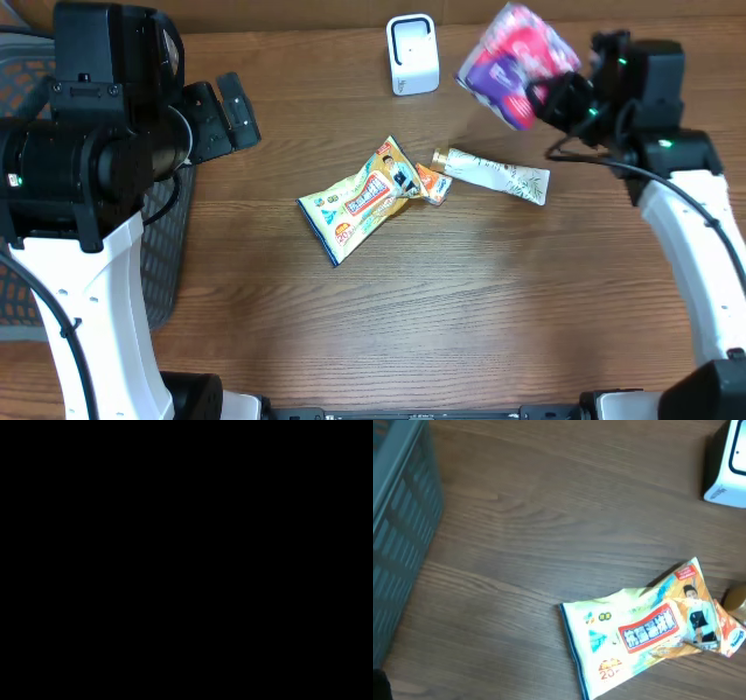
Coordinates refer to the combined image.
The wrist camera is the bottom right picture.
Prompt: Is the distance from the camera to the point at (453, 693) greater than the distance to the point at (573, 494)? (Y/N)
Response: N

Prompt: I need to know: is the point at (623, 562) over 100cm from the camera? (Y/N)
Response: N

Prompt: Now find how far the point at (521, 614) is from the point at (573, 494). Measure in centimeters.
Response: 19.6

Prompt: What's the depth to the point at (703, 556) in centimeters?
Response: 54.2

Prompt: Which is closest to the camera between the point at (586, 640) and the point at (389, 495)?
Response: point at (389, 495)

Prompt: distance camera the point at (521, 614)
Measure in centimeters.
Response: 49.2

